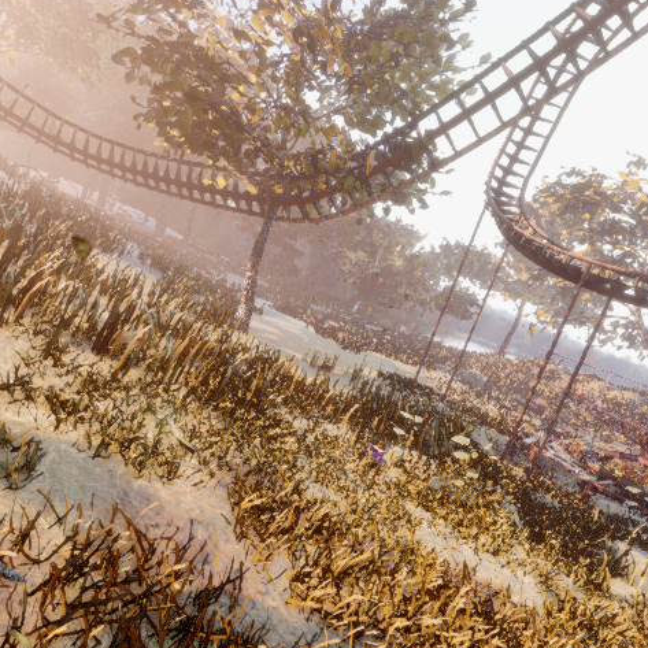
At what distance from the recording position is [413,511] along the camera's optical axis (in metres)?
9.84

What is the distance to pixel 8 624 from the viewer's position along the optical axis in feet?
8.29

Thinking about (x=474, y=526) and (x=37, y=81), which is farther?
(x=37, y=81)

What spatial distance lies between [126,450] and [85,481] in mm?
714

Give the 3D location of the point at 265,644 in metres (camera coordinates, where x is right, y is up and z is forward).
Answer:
(-0.48, -2.59, 3.46)

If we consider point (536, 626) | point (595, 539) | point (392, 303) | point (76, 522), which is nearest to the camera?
point (76, 522)

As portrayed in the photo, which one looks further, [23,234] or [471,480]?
[471,480]

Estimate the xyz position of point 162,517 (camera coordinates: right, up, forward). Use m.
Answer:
(-1.82, -2.16, 4.71)

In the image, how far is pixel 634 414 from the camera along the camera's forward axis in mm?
48610

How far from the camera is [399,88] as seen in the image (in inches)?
758

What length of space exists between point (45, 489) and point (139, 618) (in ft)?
6.13

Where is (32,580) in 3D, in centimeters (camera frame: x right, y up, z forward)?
(-221, -194, 308)

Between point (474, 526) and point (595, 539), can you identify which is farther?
point (595, 539)

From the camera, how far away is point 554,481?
74.5 ft

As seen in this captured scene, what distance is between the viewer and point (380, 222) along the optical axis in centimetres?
8091

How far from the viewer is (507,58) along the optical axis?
56.2 feet

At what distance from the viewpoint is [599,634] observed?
7756 mm

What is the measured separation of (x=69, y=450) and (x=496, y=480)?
13694mm

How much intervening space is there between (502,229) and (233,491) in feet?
71.3

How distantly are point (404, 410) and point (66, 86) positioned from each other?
71.5 meters

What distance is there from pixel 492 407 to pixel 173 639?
36361 mm

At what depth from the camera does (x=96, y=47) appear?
1501 inches

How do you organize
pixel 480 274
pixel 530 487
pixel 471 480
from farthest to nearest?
pixel 480 274 → pixel 530 487 → pixel 471 480
